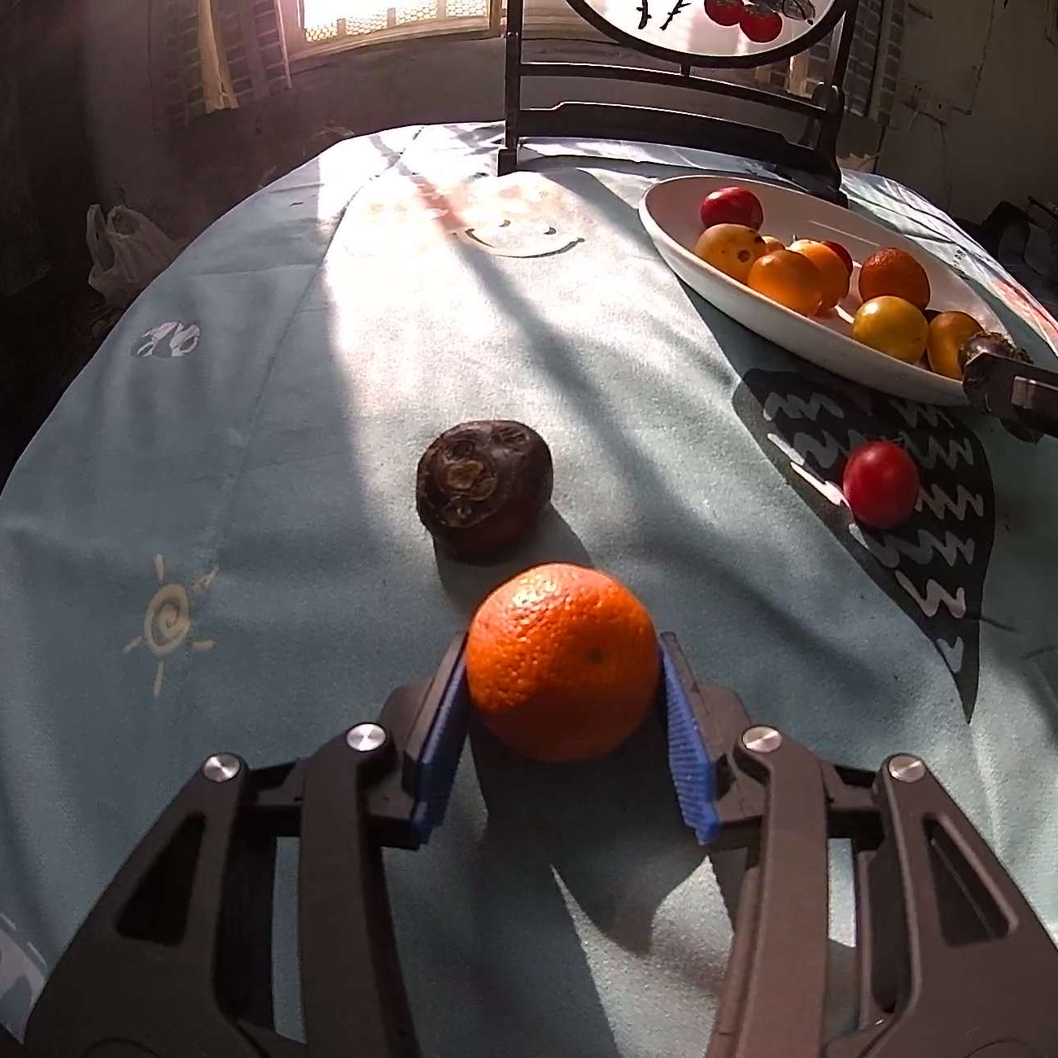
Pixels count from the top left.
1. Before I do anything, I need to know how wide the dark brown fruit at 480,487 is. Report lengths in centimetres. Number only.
4.2
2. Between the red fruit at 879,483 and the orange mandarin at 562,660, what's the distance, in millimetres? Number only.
127
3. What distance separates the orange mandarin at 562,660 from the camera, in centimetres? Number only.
9.4
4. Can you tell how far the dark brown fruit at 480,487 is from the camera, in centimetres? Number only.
13.8
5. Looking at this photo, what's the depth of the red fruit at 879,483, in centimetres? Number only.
14.7
